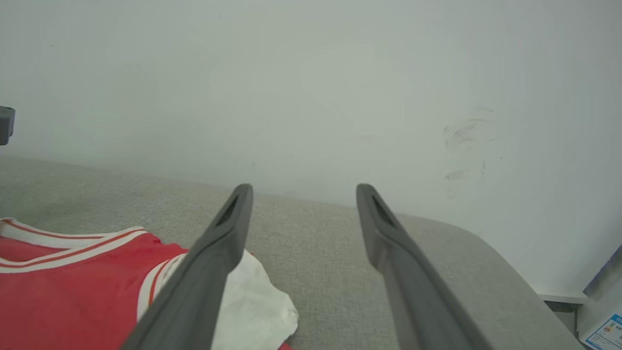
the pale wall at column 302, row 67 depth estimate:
0.485 m
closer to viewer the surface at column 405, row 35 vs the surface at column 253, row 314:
the surface at column 253, row 314
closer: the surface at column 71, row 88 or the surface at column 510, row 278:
the surface at column 510, row 278
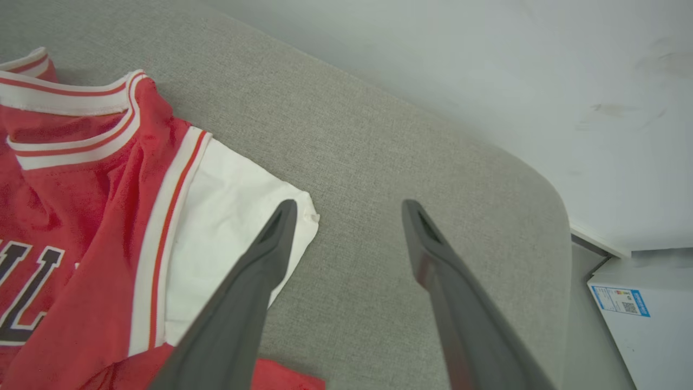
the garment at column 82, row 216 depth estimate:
0.178 m
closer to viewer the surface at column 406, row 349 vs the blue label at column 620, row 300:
the surface at column 406, row 349
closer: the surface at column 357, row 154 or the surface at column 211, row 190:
the surface at column 211, row 190
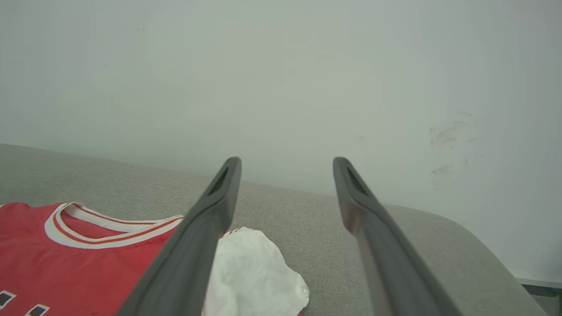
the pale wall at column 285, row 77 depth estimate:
0.517 m
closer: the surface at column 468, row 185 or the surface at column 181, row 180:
the surface at column 181, row 180
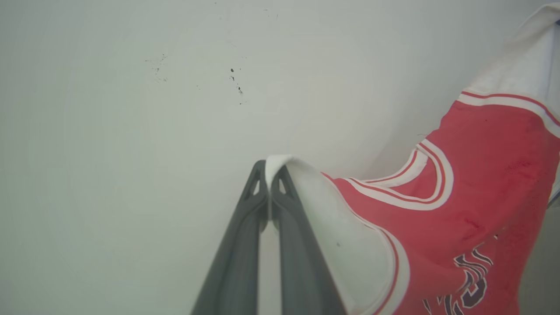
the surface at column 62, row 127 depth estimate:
0.259 m
